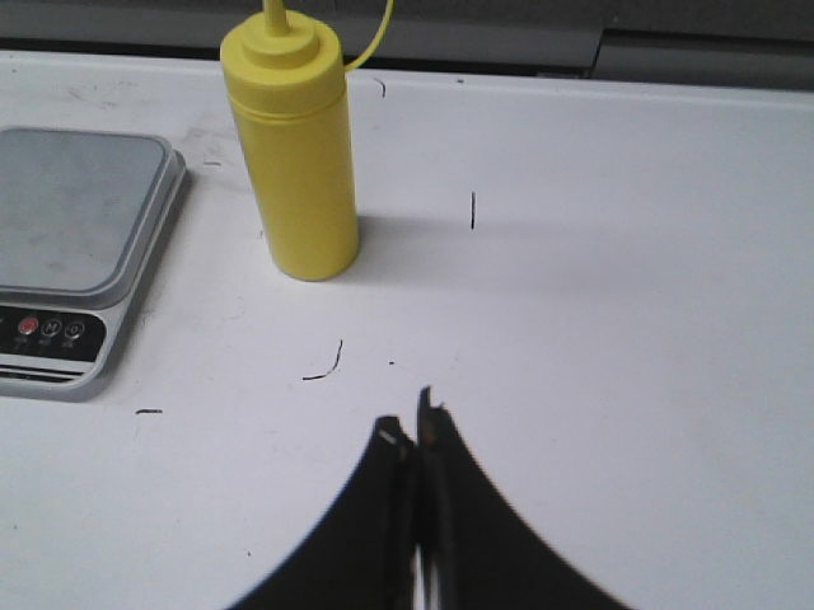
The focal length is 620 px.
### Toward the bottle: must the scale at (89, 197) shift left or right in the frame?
right

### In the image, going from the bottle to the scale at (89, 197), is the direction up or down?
down

